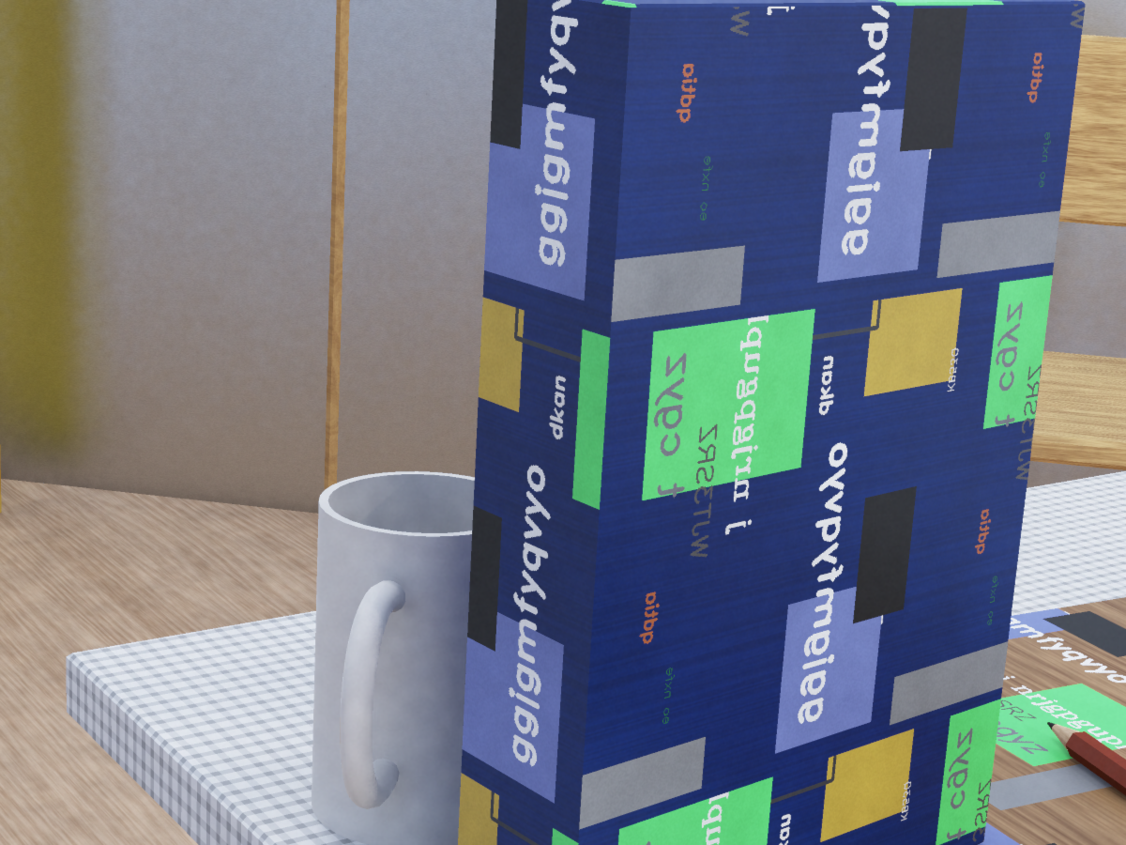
How far from the camera would you say the point at column 14, row 268 is?
A) 490.5cm
B) 214.5cm
C) 324.4cm
C
How far from the camera would you say the mug at column 412, row 648 is?
A) 65.7cm
B) 127.4cm
C) 33.9cm
D) 246.9cm
A
How far from the camera would you say the point at column 639, row 791 is?
A) 57.9cm
B) 90.6cm
C) 221.2cm
D) 141.5cm
A
